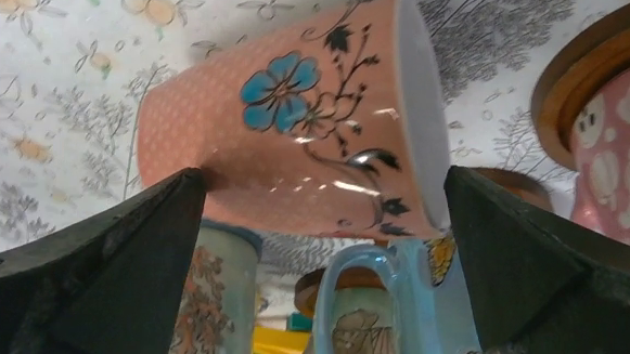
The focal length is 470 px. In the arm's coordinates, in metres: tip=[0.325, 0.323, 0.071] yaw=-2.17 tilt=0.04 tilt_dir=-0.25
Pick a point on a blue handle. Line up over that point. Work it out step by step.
Blue handle: at (368, 256)
Where the gripper would land: (323, 170)
Gap right in the picture ≈ 0.023 m
Gap up in the picture ≈ -0.124 m
Picture right, in the arm's axes = (cos(yaw), sin(yaw)) = (cos(-2.17), sin(-2.17)) = (-0.564, -0.826)
Picture up, in the arm's axes = (-sin(yaw), cos(yaw)) = (0.826, -0.564)
Move = gap right · picture right + gap up · picture up = 0.023 · (-0.564, -0.826) + (-0.124) · (0.826, -0.564) = (-0.115, 0.051) m
Goal = tip + move = (0.325, 0.323) + (-0.115, 0.051) = (0.210, 0.374) m
Length of the move = √((-0.115)² + 0.051²) = 0.126 m
Lined up before the move (within 0.02 m)? 0.126 ≥ 0.02, so no
